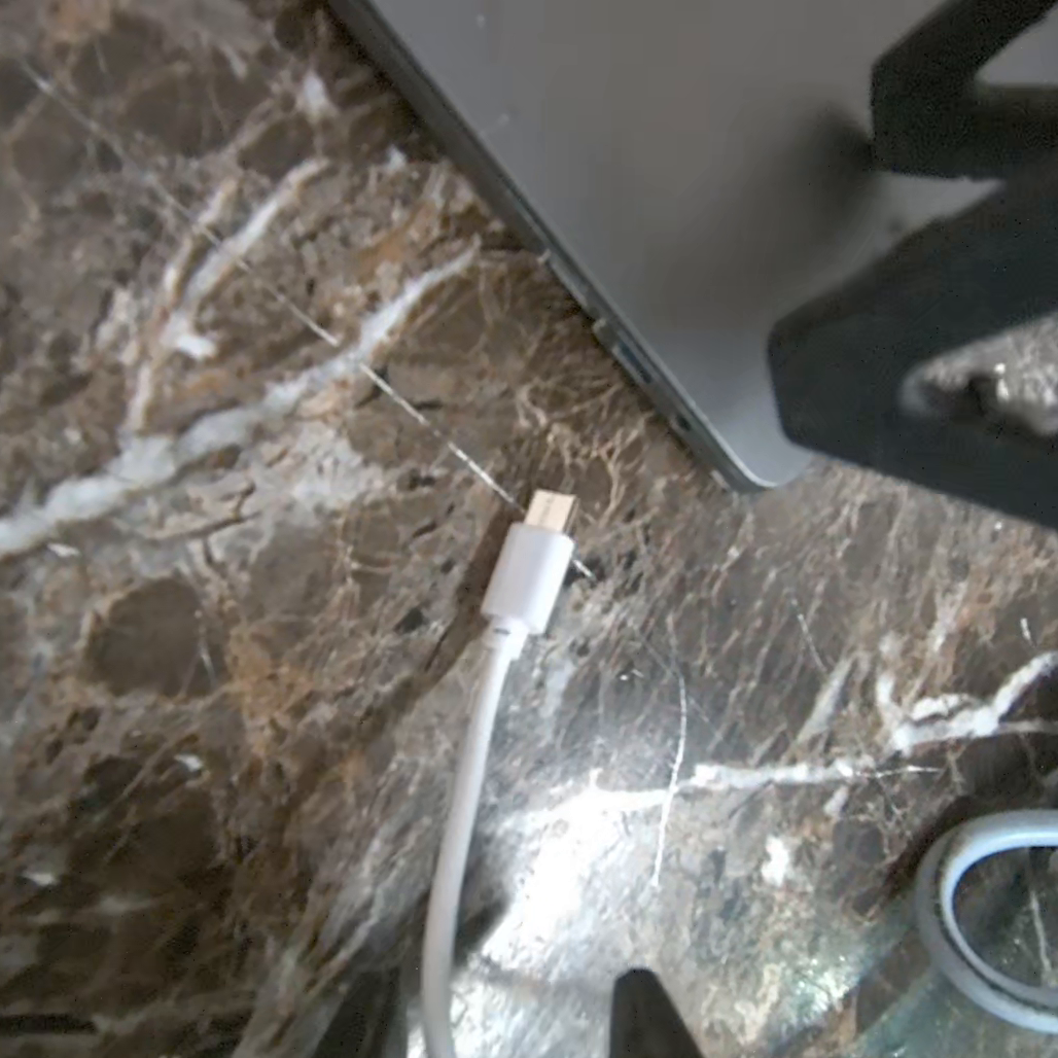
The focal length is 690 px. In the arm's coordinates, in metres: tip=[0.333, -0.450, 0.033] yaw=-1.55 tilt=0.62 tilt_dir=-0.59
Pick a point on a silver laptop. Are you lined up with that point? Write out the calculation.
Silver laptop: at (660, 131)
Going straight down, the gripper lands at: (460, 952)
Offset right in the picture ≈ 0.028 m
Offset up in the picture ≈ 0.124 m
Picture right, in the arm's axes = (cos(yaw), sin(yaw)) = (cos(-1.55), sin(-1.55)) = (0.021, -1.000)
Picture up, in the arm's axes = (-sin(yaw), cos(yaw)) = (1.000, 0.021)
Move = offset right × picture right + offset up × picture up = 0.028 × (0.021, -1.000) + 0.124 × (1.000, 0.021) = (0.125, -0.025) m
Goal = tip + move = (0.333, -0.450) + (0.125, -0.025) = (0.458, -0.475) m
Length of the move = √(0.125² + (-0.025)²) = 0.127 m
Lined up (within 0.02 m)? 0.127 ≥ 0.02, so no
